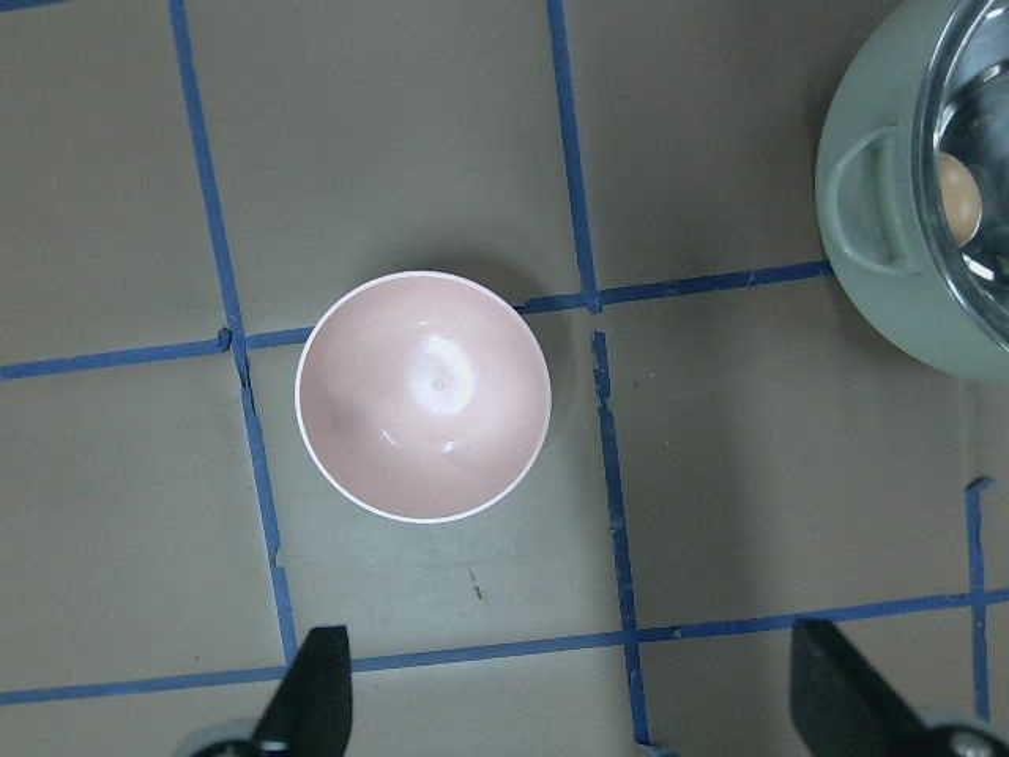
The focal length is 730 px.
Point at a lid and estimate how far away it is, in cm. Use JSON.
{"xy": [962, 134], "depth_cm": 42.1}
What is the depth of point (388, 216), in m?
0.480
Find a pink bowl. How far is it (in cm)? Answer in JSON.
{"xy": [421, 385], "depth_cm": 48.6}
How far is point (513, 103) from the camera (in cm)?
46.9
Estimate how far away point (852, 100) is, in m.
0.405
